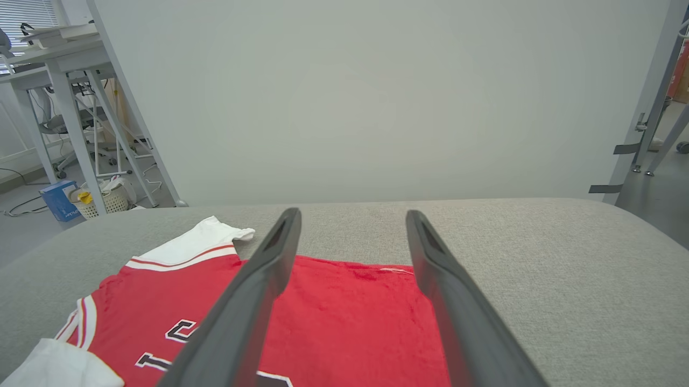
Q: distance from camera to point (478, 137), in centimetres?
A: 53.1
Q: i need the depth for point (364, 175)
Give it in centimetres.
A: 63.2
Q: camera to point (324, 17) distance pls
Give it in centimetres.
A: 48.9
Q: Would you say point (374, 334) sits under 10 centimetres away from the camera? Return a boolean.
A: false
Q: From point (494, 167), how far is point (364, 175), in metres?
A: 0.281
